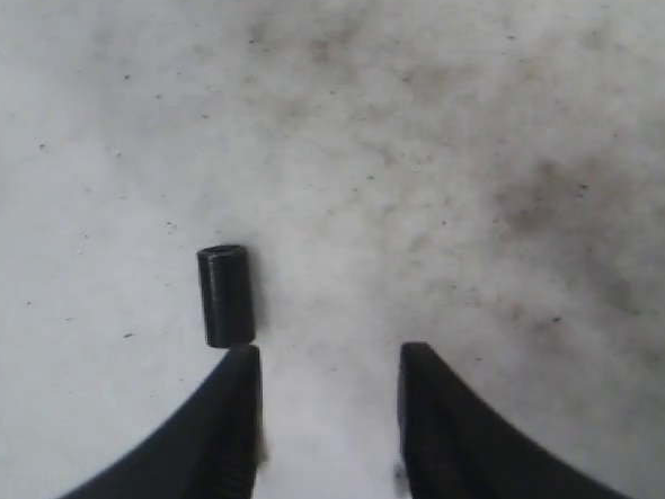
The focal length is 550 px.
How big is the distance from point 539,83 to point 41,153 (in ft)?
0.588

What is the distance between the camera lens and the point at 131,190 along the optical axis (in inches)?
8.07

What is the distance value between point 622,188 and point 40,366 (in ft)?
0.743

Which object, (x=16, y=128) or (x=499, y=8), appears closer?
(x=499, y=8)

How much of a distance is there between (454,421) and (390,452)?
5.00 inches

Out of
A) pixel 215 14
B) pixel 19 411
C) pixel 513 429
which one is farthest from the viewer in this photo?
pixel 19 411

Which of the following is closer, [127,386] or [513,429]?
[513,429]

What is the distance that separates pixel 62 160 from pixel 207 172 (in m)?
0.059

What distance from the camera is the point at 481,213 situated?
0.591ft

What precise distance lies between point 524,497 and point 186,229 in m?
0.161

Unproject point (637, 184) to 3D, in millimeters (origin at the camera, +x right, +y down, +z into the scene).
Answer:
(93, -20, 169)

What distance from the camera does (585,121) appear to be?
0.551 feet

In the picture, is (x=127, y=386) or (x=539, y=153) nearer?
(x=539, y=153)

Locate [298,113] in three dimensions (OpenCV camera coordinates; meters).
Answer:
(-0.012, -0.046, 0.186)

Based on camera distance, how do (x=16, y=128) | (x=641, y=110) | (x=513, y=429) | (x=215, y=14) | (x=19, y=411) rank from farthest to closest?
(x=19, y=411) → (x=16, y=128) → (x=215, y=14) → (x=641, y=110) → (x=513, y=429)

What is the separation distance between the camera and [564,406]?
187 millimetres

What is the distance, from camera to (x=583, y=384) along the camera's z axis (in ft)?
0.603

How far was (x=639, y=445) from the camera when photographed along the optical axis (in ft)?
0.604

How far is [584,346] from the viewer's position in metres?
0.181

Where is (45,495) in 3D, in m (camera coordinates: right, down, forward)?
(-0.123, 0.105, 0.242)

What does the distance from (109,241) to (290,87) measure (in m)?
0.091

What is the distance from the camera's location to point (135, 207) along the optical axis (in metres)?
0.206

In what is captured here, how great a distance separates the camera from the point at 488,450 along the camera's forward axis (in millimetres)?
78
